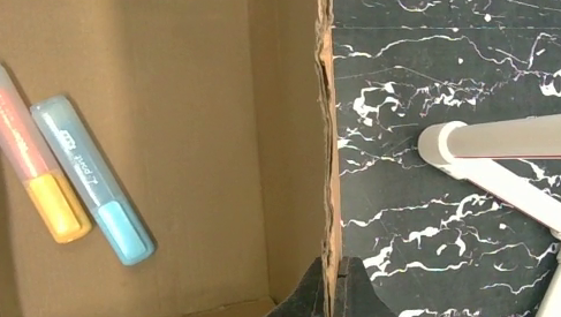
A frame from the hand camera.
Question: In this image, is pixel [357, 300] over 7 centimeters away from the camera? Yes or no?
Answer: yes

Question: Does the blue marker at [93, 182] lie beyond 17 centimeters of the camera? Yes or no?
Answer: yes

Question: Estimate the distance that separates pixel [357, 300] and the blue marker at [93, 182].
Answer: 27.9 centimeters

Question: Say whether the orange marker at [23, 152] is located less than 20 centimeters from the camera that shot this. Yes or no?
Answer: no

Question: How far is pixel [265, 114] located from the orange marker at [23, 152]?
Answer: 15.1 centimeters

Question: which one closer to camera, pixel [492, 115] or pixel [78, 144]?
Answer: pixel [78, 144]

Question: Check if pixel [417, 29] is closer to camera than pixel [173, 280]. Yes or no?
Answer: no

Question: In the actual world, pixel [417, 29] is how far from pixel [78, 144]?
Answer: 27.3 centimeters

